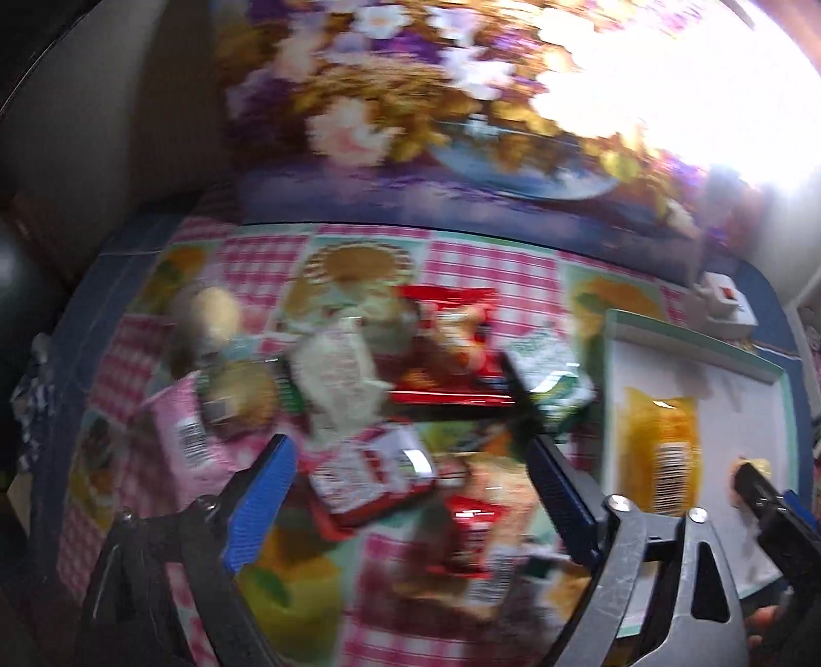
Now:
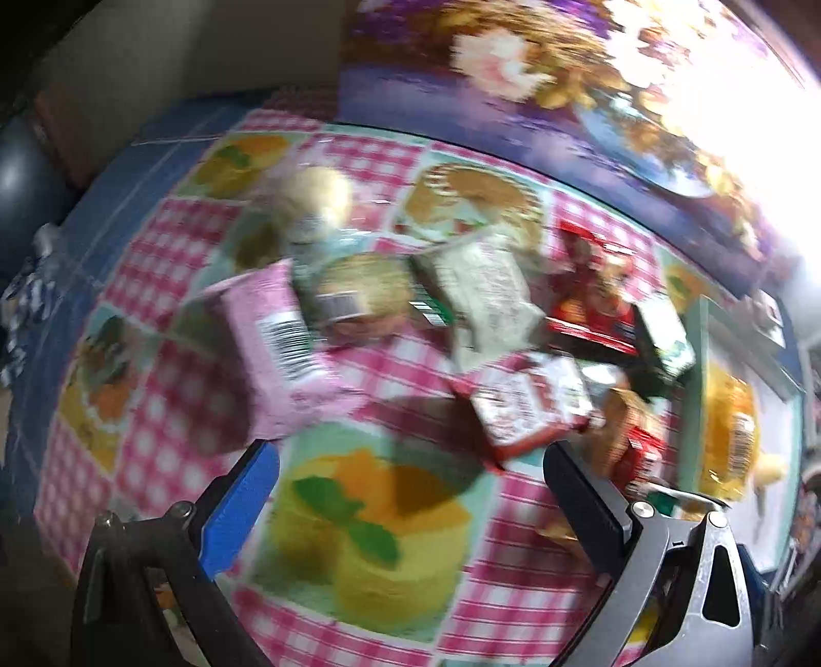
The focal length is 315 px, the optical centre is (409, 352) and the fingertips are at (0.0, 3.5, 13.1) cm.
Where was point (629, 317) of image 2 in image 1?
[495, 368]
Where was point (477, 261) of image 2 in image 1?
[324, 351]
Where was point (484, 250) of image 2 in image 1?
[332, 338]
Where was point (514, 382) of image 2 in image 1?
[347, 459]
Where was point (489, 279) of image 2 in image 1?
[334, 365]
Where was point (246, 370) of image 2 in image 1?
[167, 462]
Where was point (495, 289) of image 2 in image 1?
[340, 373]
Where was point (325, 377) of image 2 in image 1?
[215, 464]
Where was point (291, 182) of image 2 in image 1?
[189, 306]
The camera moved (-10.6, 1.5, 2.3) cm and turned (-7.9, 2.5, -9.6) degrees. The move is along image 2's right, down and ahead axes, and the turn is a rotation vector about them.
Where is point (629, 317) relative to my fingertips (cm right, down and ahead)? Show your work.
In image 1: (495, 368)
Lens distortion: too large to triangulate
Estimated depth ≈ 17.6 cm
Right of the camera ≈ 15.0 cm
Down from the camera ≈ -2.3 cm
From the fingertips = (right, down, depth) − fingertips = (15.0, -2.3, 17.6) − (0.0, 3.5, 13.1) = (15.0, -5.8, 4.5) cm
If I closed now, would that point be between the fingertips? no
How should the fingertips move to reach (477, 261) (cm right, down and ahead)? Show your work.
In image 1: (324, 351)
Lens distortion: small
With the camera's turn undone = (324, 351) rotated by (7.9, -2.5, 9.6) degrees = (313, 291)
Parallax in x = 313 − 477 = -164 px
Pixels from centre = 313 − 409 = -96 px
Depth = (focal length × move right − pixels from centre × move ahead) ÷ parallax = (315 × (-10.6) − (-96) × 2.3) ÷ (-164) = (-3339 − (-220.8)) ÷ (-164) = -3118.2 ÷ (-164) = 19.0 cm
Right of the camera ≈ 4.3 cm
Down from the camera ≈ -5.7 cm
From the fingertips = (right, down, depth) − fingertips = (4.3, -5.7, 19.0) − (0.0, 3.5, 13.1) = (4.3, -9.2, 5.9) cm
If I closed now, would that point be between the fingertips? no
